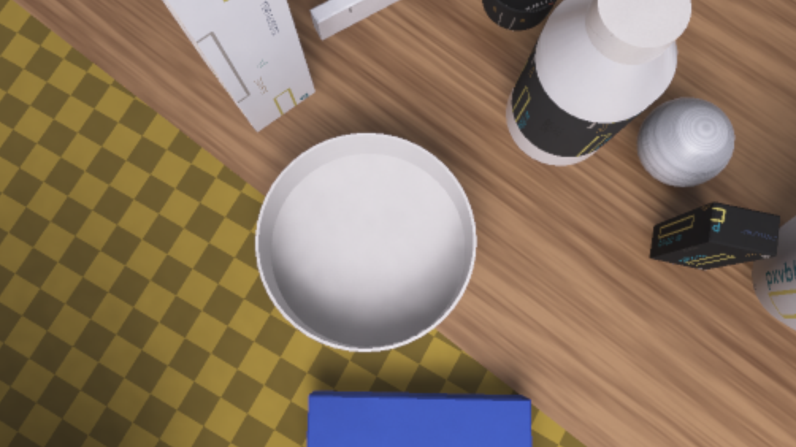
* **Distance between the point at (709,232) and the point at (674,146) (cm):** 4
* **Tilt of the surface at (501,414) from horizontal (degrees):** 0
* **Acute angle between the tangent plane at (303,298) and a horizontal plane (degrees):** 0
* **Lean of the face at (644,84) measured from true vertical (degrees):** 31
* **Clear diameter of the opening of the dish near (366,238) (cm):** 9
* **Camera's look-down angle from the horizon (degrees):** 80
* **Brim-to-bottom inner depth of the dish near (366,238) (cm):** 3
